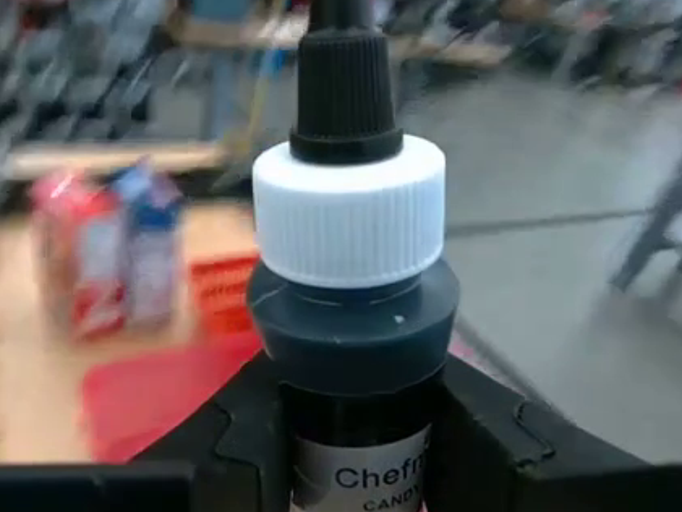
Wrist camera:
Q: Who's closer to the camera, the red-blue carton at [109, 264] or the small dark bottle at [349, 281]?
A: small dark bottle
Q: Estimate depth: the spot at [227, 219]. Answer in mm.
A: 653
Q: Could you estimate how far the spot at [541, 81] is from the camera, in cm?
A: 654.4
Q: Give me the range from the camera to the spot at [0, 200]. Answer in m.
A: 0.554
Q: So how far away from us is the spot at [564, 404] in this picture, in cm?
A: 177.4
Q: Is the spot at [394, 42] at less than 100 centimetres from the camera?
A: No
